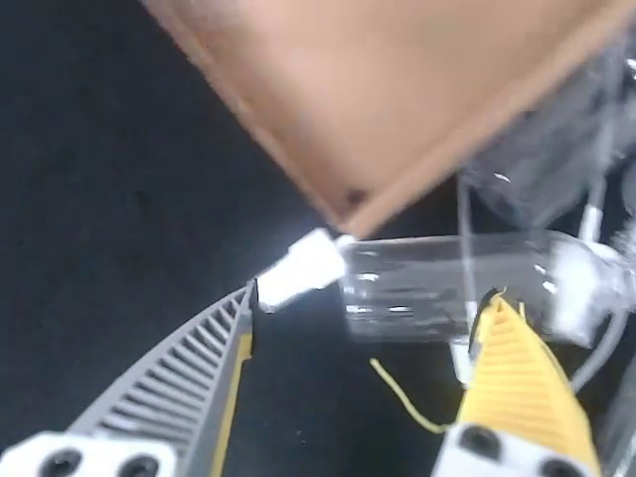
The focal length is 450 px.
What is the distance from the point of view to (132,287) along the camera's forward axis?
0.728ft

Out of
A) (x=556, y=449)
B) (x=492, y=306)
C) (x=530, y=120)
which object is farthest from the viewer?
(x=530, y=120)

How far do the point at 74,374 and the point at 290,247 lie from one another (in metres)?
0.125

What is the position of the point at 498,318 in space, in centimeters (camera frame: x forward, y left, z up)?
(11.8, -5.0, -2.2)

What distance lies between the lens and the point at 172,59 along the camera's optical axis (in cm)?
21.9

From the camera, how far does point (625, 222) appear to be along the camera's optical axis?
206 millimetres

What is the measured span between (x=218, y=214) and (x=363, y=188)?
0.233 ft

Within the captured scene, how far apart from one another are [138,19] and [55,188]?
92 millimetres

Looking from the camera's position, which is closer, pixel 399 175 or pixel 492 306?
pixel 492 306

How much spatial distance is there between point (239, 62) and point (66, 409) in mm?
192

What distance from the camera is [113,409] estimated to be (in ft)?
0.280

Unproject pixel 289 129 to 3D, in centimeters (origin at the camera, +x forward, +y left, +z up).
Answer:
(21.6, 0.8, 4.9)

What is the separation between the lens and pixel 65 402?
0.225 metres

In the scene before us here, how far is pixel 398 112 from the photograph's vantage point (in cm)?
21.3

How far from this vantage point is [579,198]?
8.12 inches

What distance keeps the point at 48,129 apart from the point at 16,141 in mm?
17

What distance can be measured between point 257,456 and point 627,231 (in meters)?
0.203

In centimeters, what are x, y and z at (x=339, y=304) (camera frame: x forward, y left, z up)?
(21.6, -1.6, -3.4)

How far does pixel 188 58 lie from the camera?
219mm

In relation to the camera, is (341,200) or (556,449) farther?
(341,200)

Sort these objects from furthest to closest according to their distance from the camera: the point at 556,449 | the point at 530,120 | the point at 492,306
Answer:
the point at 530,120
the point at 492,306
the point at 556,449

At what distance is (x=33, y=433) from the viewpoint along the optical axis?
22.7cm
